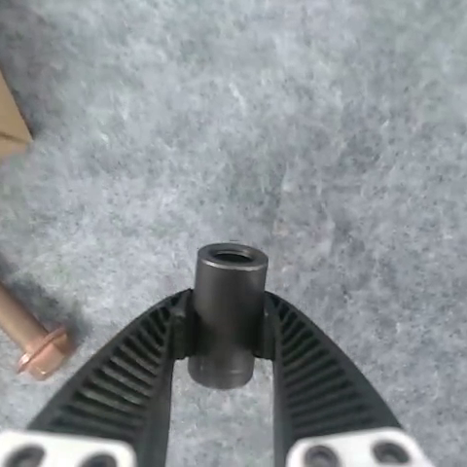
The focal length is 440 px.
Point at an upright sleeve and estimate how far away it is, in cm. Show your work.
Location: (228, 277)
Edges: (223, 389), (233, 242)
Apparent size = sqrt((233 - 223)^2 + (389 - 242)^2) = 147 px
Actual size: about 4.1 cm
Depth = focal length * actual size / apparent size = 440 * 4.1 / 147 = 12.3 cm
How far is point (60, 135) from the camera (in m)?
0.152
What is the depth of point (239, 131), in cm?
14.8
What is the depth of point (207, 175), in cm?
15.0
